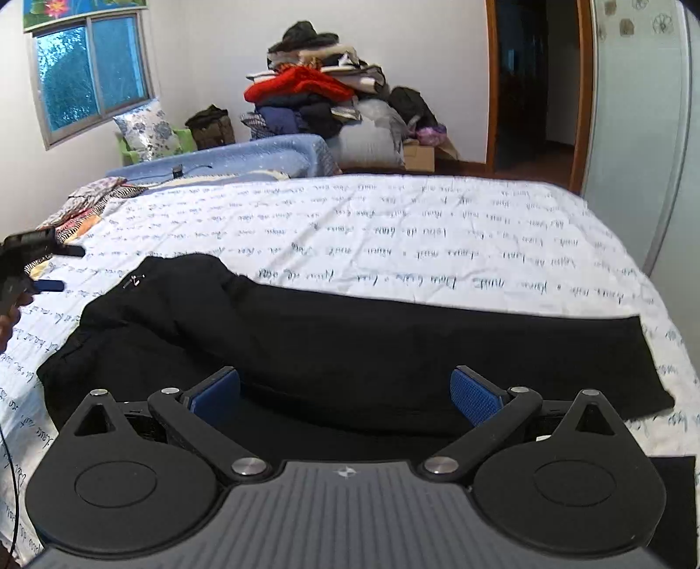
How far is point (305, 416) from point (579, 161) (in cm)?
154.9

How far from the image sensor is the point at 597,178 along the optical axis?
1019 millimetres

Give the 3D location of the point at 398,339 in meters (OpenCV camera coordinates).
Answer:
(0.047, 0.043, 0.319)

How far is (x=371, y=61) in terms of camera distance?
2022 mm

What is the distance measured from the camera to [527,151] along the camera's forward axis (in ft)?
8.789

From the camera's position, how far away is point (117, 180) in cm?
117.9

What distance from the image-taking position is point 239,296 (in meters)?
0.411

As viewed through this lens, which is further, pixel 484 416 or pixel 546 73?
pixel 546 73

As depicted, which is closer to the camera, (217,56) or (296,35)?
(296,35)

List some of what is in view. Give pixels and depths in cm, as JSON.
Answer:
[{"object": "black pants", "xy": [372, 345], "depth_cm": 31.7}, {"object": "bed", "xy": [393, 228], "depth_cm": 52.1}]

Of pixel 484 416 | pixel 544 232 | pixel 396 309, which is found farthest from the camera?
pixel 544 232

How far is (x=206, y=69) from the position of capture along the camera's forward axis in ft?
7.766

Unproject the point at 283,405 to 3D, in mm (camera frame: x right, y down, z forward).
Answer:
(-59, 96, 276)

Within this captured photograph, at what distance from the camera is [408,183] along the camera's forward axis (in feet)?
2.209

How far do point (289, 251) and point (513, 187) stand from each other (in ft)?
1.604

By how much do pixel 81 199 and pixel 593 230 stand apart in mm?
1744

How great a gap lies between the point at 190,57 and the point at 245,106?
2.877ft

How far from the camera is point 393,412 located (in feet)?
0.854
